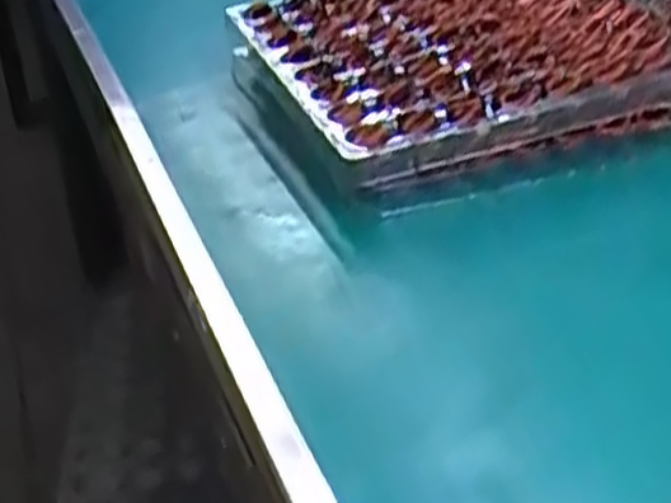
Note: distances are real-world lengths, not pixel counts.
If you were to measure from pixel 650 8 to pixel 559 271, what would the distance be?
202 mm

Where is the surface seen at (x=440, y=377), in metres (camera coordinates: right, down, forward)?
(0.075, 0.091, 0.733)

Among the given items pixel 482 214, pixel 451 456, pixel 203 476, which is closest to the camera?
pixel 482 214

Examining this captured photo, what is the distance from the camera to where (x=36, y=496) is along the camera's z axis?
143.4 centimetres

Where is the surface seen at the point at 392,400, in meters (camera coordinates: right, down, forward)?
(0.040, 0.106, 0.726)

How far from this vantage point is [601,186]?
2.403 feet

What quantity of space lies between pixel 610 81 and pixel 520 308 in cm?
17.1

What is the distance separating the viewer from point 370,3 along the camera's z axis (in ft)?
2.801

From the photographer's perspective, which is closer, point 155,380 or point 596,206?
point 596,206

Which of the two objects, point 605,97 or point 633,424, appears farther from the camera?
point 633,424

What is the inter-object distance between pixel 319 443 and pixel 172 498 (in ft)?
0.589

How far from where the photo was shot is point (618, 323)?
78.8cm

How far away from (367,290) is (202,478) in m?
0.300

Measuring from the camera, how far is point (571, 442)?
31.60 inches

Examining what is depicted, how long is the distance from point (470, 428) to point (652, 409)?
0.158 metres

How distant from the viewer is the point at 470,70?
2.330ft

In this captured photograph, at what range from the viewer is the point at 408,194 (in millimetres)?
658

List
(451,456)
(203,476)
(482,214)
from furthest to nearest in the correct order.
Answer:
(203,476) → (451,456) → (482,214)

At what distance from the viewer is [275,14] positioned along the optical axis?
87.3cm

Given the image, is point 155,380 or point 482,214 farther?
point 155,380

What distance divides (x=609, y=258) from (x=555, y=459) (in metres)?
0.166

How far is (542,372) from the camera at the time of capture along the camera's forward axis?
773 mm

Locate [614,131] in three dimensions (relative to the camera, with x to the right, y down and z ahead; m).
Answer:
(0.194, -0.084, 0.718)
